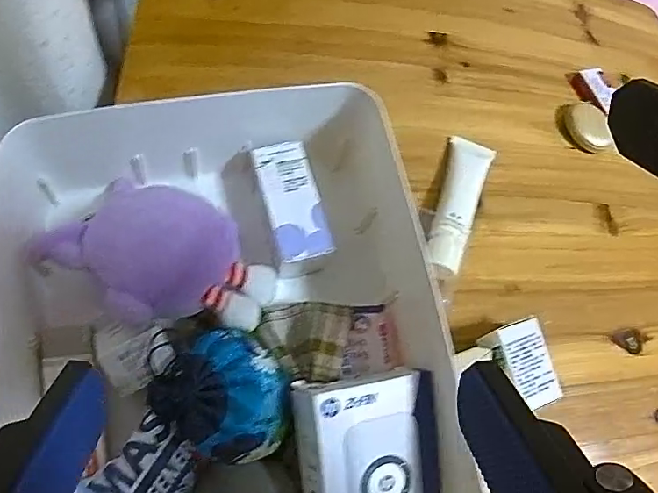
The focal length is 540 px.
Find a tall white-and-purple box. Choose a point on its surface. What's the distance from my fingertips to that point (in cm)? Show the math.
Where the fingertips would meet: at (281, 364), depth ≈ 13.1 cm
Tall white-and-purple box: at (293, 202), depth ≈ 34.7 cm
Forward = object depth - fingertip depth = 34.7 - 13.1 = 21.6 cm
Right of the fingertips ≈ 0.7 cm
Down from the fingertips ≈ -4.9 cm
Total distance = √(forward² + right² + down²) = √(21.6² + 0.7² + (-4.9)²) = 22.2 cm
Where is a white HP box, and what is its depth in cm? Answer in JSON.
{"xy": [372, 482], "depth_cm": 24.5}
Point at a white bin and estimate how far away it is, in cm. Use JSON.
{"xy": [416, 254], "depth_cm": 29.3}
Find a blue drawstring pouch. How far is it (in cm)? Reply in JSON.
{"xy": [232, 403], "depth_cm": 26.0}
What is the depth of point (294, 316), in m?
0.325
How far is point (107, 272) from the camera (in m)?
0.297
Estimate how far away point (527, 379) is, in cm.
31.0
